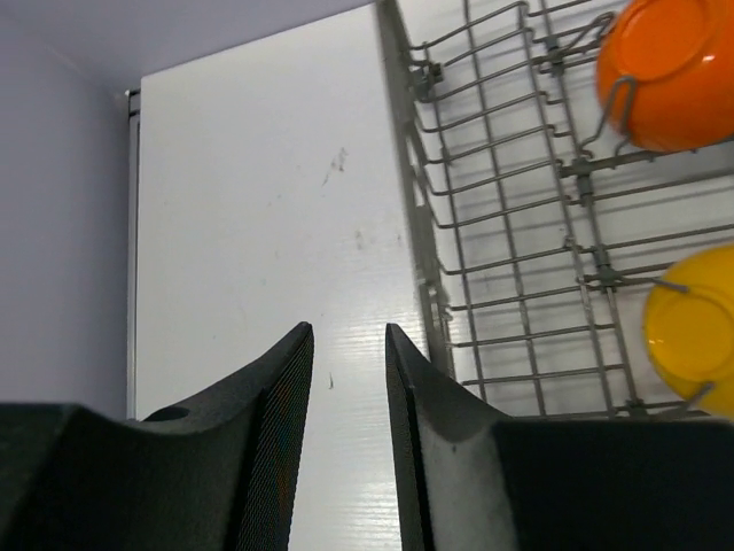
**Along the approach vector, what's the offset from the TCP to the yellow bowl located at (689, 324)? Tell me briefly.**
5.9 cm ahead.

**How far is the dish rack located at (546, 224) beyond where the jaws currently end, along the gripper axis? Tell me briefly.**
Looks like 20.0 cm.

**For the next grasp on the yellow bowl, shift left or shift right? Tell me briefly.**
Should be right.

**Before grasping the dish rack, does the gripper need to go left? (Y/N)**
N

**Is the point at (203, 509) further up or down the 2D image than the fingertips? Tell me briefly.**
The point at (203, 509) is further down in the 2D image.

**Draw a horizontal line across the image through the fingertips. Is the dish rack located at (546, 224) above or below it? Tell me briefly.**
In the image, the dish rack located at (546, 224) is above the fingertips.

